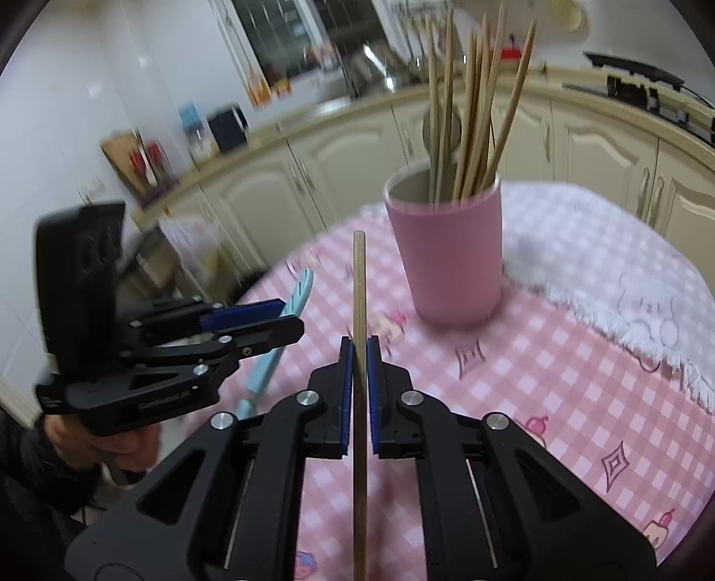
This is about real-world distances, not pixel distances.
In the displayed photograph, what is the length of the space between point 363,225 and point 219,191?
94.4 cm

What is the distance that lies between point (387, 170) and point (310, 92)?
2.539ft

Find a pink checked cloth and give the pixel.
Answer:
(559, 402)

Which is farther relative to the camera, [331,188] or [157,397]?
[331,188]

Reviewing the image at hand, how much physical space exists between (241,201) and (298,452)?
3.903 feet

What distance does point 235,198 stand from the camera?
3.507 feet

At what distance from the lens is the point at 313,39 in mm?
1162

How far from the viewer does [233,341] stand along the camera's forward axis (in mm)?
133

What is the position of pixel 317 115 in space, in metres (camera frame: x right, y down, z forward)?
(-0.167, -0.621, 0.941)

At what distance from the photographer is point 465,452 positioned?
2.43 inches

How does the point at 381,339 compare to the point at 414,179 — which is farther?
the point at 381,339

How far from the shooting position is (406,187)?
0.663 ft

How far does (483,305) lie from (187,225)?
1202 mm

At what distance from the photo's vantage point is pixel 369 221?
14.76 inches

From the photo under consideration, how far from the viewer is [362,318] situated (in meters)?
0.13

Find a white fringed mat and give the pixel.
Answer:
[626, 285]

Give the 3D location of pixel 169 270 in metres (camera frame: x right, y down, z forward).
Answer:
(-0.634, -0.015, 0.758)

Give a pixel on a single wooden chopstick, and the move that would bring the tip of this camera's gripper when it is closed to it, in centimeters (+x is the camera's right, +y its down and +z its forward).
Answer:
(359, 303), offset (-0.2, -2.2, 0.7)

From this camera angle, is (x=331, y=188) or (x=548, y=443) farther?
(x=331, y=188)

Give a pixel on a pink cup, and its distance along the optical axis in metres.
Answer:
(452, 250), 0.162 metres

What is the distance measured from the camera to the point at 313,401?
77mm

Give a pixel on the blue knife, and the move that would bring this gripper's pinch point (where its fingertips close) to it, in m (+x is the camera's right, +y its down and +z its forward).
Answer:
[266,368], offset (-0.062, 0.024, 0.035)
